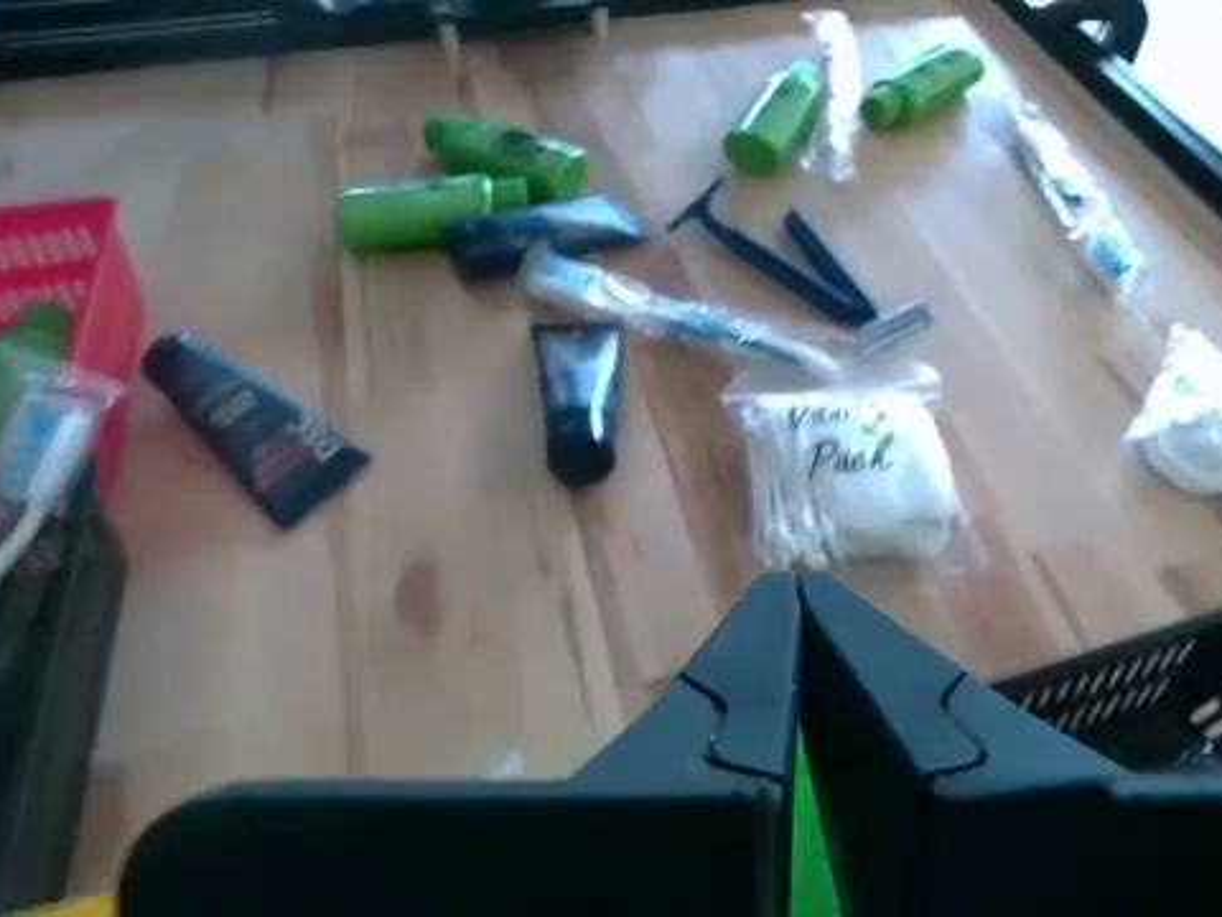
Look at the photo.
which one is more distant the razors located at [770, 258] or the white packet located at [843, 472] the razors
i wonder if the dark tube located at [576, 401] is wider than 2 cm yes
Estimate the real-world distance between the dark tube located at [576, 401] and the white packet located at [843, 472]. ~11.7 cm
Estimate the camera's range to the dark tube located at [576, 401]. ~35.2 cm
